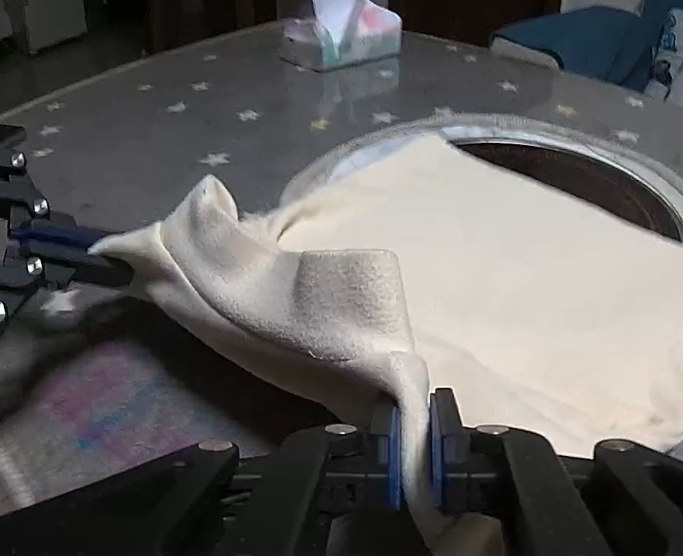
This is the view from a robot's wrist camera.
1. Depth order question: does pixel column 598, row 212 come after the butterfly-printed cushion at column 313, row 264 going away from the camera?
not in frame
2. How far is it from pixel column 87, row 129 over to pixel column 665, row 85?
about 149.9 cm
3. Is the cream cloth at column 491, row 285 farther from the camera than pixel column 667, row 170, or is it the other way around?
pixel column 667, row 170
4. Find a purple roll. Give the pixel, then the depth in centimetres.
not in this picture
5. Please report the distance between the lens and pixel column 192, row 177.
about 44.0 cm
